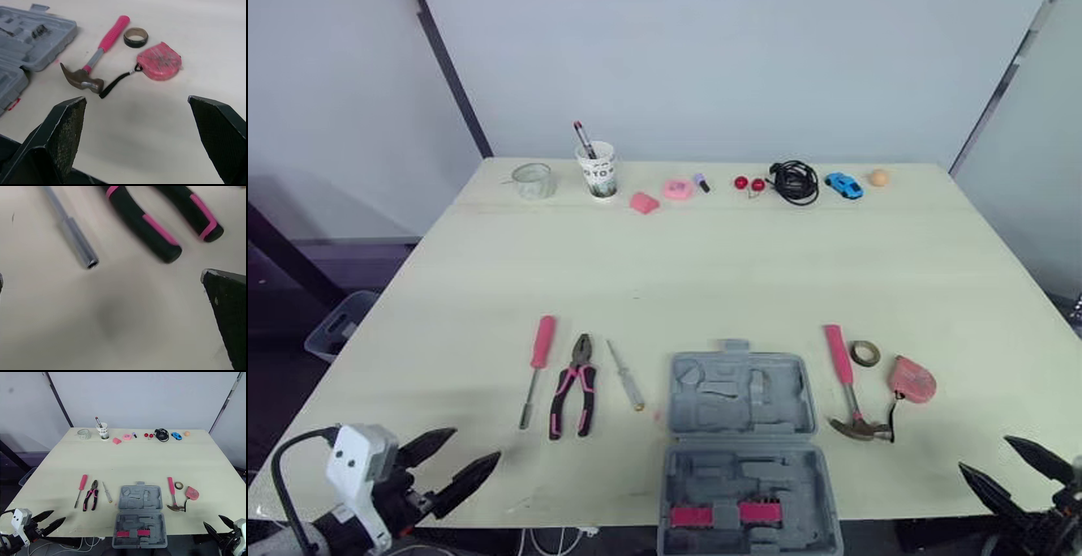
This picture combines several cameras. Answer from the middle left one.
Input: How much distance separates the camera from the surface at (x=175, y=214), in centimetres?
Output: 21.0 centimetres
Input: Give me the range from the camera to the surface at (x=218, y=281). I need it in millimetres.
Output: 99 millimetres
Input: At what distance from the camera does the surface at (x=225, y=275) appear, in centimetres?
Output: 9.7 centimetres
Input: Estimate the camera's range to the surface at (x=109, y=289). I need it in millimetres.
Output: 166 millimetres
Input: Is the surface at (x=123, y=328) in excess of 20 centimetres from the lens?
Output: No
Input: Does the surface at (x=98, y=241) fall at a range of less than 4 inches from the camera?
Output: No
